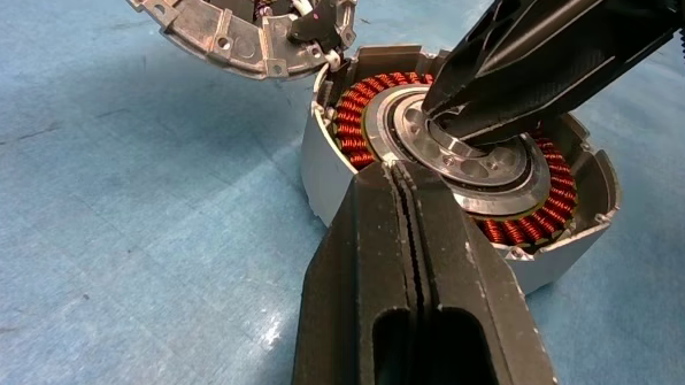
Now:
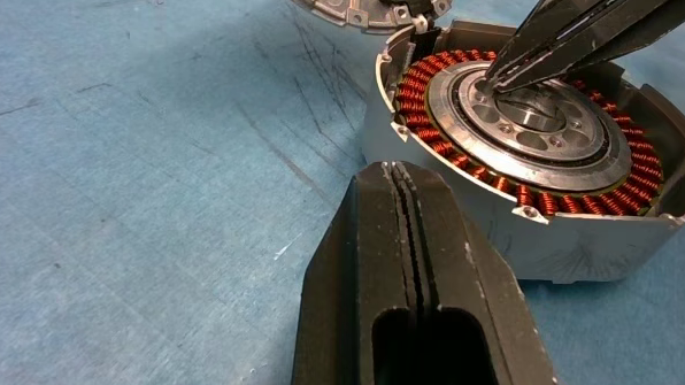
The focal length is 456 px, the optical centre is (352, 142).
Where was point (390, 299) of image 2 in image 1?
on the gripper
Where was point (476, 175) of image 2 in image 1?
hidden
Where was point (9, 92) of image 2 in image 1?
out of view
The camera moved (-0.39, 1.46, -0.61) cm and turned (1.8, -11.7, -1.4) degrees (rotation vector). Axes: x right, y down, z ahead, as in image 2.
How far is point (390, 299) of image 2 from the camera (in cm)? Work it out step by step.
Same point in image 1: it moves with the camera, so can't triangulate
Depth ≈ 6.0 cm
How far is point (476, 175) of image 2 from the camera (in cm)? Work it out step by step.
Same point in image 1: hidden, so can't triangulate
Depth ≈ 11.4 cm
